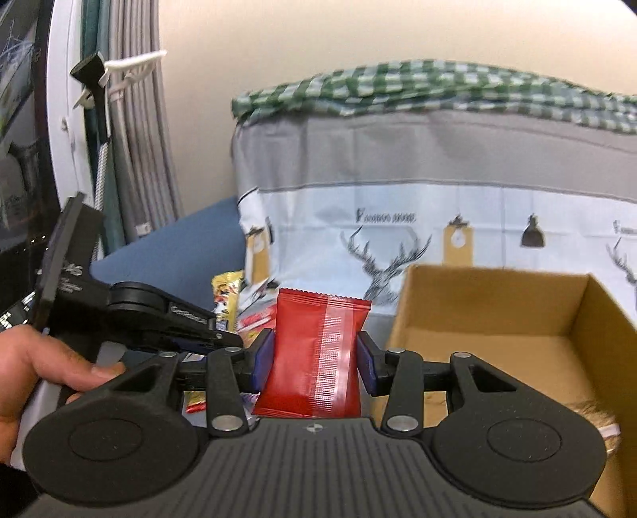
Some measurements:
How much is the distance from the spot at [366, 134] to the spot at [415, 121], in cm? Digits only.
11.0
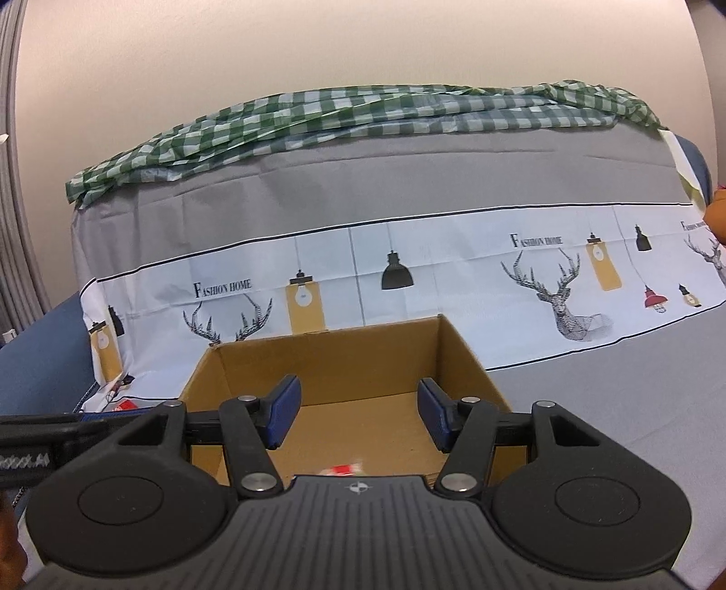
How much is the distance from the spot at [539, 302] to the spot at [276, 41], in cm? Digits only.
81.8
